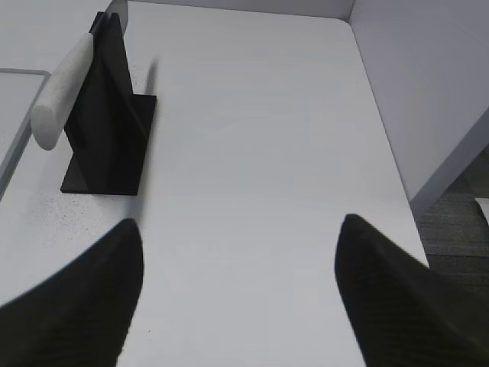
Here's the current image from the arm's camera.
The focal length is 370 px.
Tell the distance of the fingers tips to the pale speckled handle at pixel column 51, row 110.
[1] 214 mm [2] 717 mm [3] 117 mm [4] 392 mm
[1]
